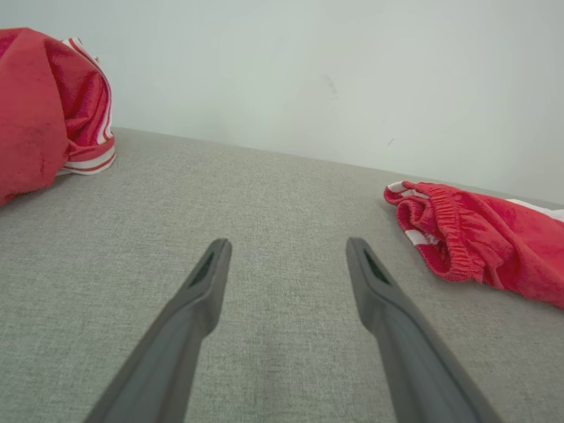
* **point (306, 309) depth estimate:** 18.2 centimetres.
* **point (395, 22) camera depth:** 46.2 centimetres.
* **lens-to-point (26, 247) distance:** 18.0 centimetres.
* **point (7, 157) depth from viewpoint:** 18.1 centimetres.
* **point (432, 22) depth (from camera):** 46.6 centimetres.
